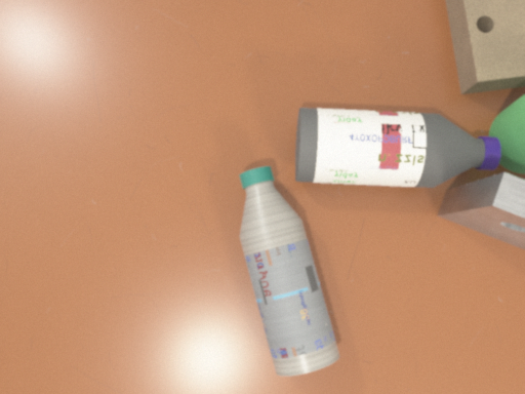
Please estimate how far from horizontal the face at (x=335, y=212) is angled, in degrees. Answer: 0
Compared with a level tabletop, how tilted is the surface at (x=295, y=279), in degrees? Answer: 17
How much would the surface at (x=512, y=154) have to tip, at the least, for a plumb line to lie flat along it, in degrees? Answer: 4
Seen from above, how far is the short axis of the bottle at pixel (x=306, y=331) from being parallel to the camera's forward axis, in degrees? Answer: 75
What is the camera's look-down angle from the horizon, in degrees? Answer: 85
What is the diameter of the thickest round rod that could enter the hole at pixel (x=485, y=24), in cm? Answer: 1.6
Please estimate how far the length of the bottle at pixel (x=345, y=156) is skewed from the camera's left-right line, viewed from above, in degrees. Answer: 3
